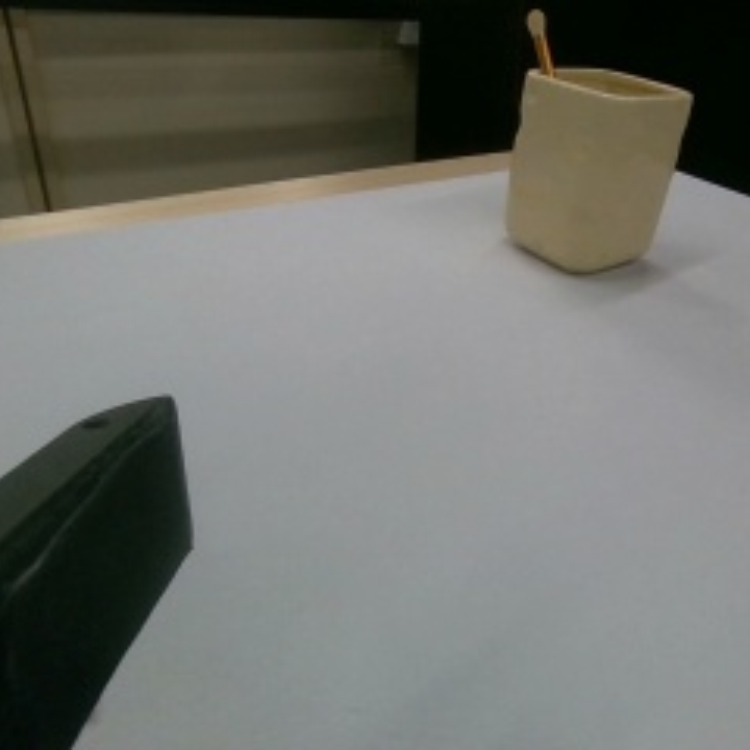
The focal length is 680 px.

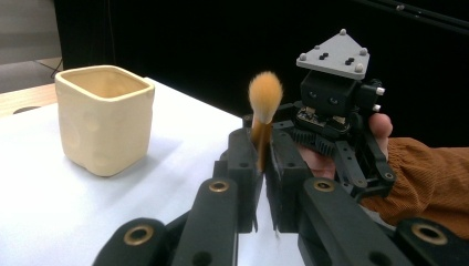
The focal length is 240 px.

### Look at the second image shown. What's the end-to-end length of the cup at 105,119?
Judging from the image, the cup at 105,119 is about 139 mm long.

